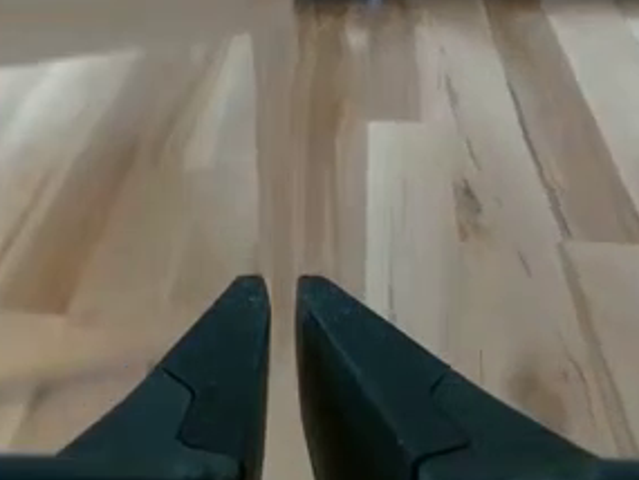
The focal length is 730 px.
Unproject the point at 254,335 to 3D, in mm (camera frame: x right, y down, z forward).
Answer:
(-8, 11, 84)

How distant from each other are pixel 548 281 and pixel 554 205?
2.22 inches

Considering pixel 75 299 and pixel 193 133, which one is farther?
pixel 193 133

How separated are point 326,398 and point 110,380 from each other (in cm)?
22.2

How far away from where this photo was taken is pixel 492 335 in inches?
12.40

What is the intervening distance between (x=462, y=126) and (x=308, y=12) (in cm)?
18.5

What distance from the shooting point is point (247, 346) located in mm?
80

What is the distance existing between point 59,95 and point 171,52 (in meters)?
0.09

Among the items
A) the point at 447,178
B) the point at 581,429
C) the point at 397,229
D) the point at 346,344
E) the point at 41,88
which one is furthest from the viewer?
the point at 41,88

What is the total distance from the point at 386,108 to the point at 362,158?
0.06 metres

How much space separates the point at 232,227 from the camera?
14.29 inches

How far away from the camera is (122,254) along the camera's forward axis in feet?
1.13

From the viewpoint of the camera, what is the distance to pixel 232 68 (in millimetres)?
487

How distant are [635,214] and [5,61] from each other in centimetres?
30.5

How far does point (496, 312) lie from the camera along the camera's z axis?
32.5cm

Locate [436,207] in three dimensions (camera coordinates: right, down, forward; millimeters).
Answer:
(57, -17, 377)

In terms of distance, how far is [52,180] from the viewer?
0.39 m

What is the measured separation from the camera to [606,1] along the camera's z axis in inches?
22.34

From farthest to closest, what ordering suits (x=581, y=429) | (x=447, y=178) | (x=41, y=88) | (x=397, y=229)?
(x=41, y=88) → (x=447, y=178) → (x=397, y=229) → (x=581, y=429)

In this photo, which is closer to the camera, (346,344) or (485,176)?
(346,344)

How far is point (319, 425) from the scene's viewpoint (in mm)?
90

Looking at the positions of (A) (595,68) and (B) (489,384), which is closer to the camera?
(B) (489,384)

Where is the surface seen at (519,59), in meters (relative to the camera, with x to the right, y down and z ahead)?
(0.131, -0.121, 0.497)
